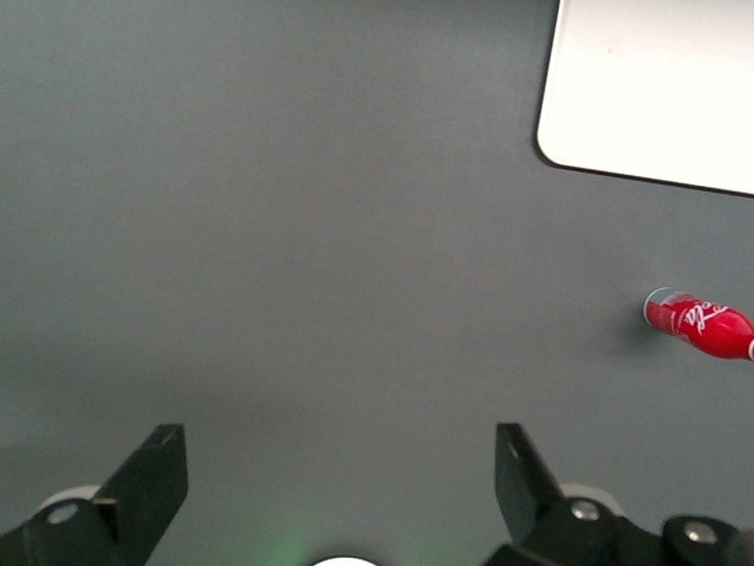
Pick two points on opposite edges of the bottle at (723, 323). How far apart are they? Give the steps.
Physical span ≈ 4.8 cm
Edges: (710, 352), (731, 308)
Apparent span = √((731 - 710)² + (352 - 308)²) = 49 px
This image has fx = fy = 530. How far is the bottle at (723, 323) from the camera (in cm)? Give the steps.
Depth = focal length · physical span / apparent span = 530 · 4.8 / 49 = 51.9 cm
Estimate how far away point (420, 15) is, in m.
0.571
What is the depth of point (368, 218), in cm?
59.9
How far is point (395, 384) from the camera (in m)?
0.626
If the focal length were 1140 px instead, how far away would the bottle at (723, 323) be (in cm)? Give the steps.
Depth = focal length · physical span / apparent span = 1140 · 4.8 / 49 = 111.7 cm
